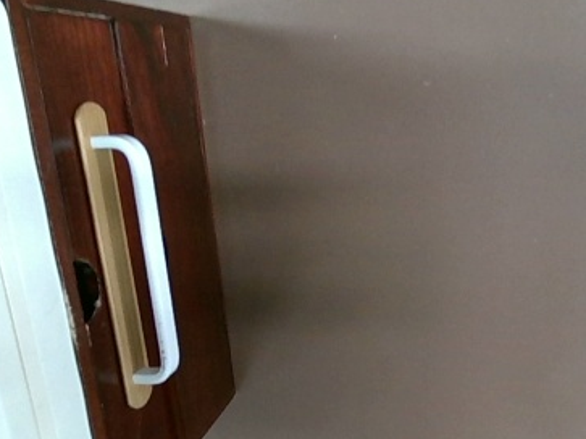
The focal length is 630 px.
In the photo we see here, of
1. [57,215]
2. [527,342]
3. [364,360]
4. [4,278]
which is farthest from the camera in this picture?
[364,360]

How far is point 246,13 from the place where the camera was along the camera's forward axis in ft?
1.738

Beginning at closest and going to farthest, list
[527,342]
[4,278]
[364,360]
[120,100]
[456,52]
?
[4,278] → [120,100] → [456,52] → [527,342] → [364,360]

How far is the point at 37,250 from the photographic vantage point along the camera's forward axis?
36.4cm

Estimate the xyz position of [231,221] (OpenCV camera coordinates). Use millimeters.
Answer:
(-53, 3, 576)

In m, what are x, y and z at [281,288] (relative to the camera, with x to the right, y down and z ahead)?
(-0.009, 0.064, 0.578)

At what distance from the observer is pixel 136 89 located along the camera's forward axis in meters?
0.461

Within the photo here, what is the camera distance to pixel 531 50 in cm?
47.1

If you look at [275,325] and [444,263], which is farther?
[275,325]

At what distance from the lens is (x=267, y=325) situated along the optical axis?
592 millimetres

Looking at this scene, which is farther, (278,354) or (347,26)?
(278,354)

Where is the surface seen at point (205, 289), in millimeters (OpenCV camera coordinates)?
(-74, 62, 554)

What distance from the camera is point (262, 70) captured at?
0.537 meters

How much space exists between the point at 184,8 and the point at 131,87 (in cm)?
12.4

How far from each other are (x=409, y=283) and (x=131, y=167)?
258mm

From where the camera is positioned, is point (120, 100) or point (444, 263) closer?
point (120, 100)

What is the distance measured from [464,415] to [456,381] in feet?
0.118

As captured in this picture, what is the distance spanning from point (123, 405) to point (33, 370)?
0.093 m

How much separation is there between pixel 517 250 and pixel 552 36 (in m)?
0.171

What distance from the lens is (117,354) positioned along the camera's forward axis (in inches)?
16.90

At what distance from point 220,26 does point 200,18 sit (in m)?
0.018

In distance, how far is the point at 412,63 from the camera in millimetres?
500

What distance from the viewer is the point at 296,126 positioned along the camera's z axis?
21.23 inches
